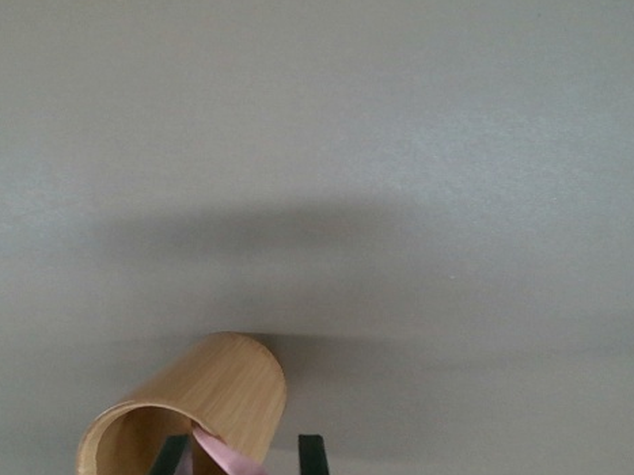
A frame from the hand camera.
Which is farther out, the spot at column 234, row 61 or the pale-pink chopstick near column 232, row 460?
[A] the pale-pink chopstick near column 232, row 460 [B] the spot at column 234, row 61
[B] the spot at column 234, row 61
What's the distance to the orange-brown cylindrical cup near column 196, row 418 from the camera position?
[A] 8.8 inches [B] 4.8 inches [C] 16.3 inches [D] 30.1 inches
[A] 8.8 inches
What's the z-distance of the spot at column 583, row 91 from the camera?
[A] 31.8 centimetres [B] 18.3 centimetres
[A] 31.8 centimetres
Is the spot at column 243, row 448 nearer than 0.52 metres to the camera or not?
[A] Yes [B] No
[A] Yes
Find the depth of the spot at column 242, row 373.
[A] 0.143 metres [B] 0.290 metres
[B] 0.290 metres
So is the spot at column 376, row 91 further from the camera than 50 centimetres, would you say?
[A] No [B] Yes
[A] No
